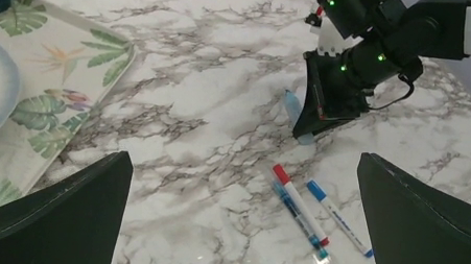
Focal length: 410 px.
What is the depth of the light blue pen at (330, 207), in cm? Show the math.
Physical size ≈ 12.4 cm
Edge pixels: (309, 181), (371, 257)
Size in pixels = √((371 − 309)² + (257 − 181)²) = 98 px
Depth = focal length × physical size ÷ size in pixels = 410 × 12.4 ÷ 98 = 51.9 cm
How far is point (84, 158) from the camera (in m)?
0.494
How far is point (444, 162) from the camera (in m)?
0.674
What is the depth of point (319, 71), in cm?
53.0
